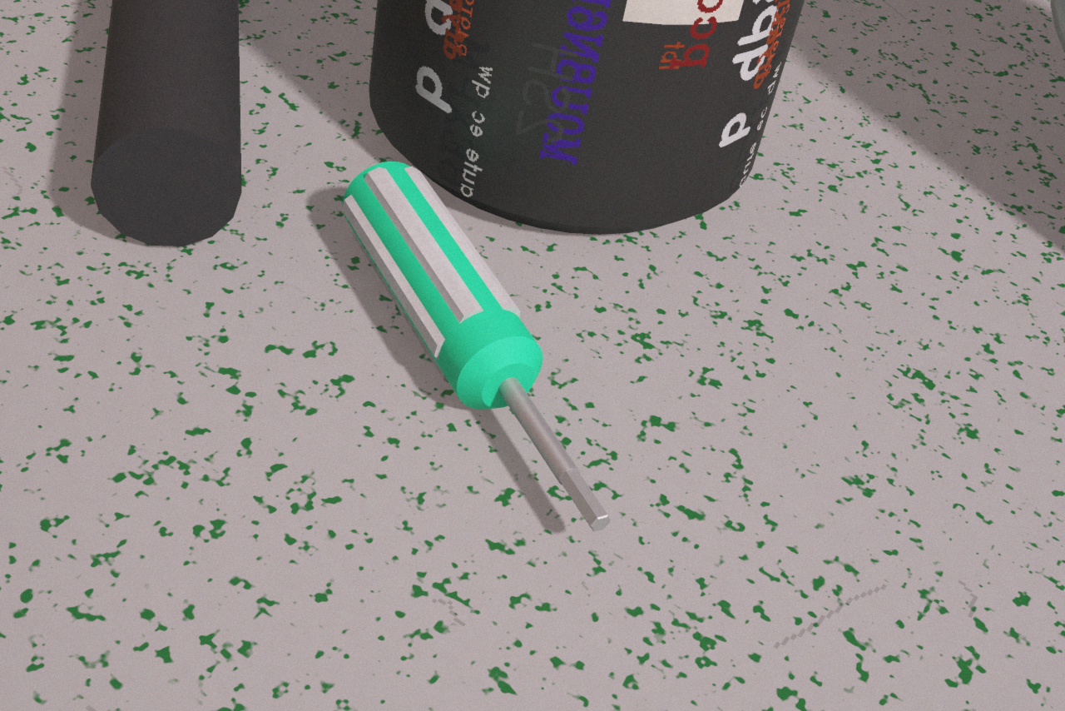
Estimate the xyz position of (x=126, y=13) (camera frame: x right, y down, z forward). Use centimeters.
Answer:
(-7.6, -6.4, 26.6)

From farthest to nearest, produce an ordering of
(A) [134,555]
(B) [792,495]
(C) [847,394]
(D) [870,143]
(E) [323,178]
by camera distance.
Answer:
1. (D) [870,143]
2. (E) [323,178]
3. (C) [847,394]
4. (B) [792,495]
5. (A) [134,555]

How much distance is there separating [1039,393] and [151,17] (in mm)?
177

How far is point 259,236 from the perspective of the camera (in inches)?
10.15

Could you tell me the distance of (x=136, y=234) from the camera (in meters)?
0.247

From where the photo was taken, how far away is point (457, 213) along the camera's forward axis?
0.895 ft

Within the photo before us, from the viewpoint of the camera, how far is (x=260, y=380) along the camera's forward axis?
0.752 ft

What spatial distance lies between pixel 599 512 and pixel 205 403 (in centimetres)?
6.6

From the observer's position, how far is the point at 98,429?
0.707 feet

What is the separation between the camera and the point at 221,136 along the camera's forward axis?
0.242m

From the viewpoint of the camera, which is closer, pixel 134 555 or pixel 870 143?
pixel 134 555

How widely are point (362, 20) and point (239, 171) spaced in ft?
0.298

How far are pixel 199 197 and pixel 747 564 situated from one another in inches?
4.38

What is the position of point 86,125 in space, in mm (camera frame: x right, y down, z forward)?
(-87, -45, 275)

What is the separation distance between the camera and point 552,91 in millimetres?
248

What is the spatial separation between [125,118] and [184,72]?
0.016m

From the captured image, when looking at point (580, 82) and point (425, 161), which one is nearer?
point (580, 82)

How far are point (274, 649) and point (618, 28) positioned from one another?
117mm

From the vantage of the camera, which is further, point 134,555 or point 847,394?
point 847,394

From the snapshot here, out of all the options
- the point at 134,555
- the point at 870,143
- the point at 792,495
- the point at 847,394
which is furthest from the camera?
the point at 870,143

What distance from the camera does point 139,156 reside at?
237 mm

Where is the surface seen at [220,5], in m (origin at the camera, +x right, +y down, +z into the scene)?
(-0.060, -0.068, 0.274)

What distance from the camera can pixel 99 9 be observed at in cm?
30.9
